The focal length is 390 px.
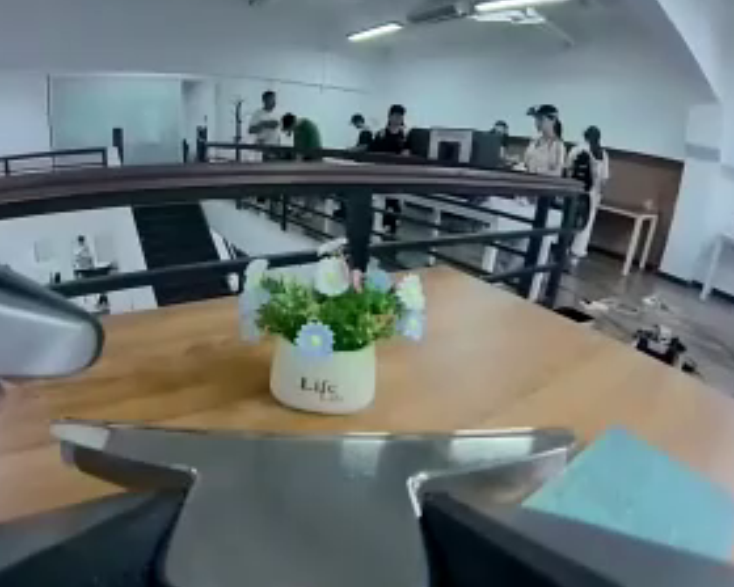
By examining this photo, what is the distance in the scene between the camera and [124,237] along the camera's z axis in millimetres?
3230

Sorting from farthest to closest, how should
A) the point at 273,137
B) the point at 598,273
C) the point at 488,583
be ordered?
the point at 273,137 > the point at 598,273 > the point at 488,583

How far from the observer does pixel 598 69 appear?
162.34 inches

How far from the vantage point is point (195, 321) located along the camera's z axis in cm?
58.1

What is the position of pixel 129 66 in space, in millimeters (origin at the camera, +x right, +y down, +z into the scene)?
(-3013, -3054, 4214)

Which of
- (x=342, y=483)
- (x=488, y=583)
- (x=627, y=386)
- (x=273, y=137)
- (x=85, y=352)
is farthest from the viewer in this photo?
(x=273, y=137)

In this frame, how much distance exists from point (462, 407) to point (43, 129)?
5867mm

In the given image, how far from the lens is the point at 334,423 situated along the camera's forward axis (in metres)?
0.42

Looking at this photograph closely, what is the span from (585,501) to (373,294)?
27.3 centimetres

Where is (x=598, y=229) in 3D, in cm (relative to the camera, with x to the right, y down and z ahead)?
(273.1, -75.3, 440.7)

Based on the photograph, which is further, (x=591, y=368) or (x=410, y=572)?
(x=591, y=368)

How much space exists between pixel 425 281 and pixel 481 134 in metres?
2.09

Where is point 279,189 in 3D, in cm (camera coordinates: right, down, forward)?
(-18.8, -22.8, 83.2)

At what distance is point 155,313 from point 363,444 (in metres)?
0.59

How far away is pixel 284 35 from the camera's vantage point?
5.12 meters

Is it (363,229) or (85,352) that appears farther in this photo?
(363,229)

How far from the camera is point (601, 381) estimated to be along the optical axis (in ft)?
1.85

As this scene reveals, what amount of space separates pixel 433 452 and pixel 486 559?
0.04m

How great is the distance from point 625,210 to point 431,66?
3409 mm

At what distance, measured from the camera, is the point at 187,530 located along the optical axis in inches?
2.99

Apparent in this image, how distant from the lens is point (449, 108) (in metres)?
5.48

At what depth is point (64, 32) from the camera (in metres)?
3.49

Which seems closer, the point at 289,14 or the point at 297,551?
the point at 297,551
